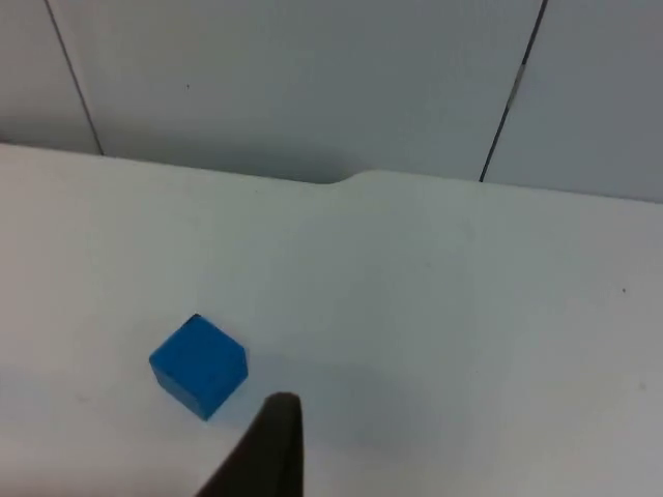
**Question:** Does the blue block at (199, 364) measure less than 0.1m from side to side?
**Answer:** yes

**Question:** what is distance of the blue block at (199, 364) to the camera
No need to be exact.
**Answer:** 46cm

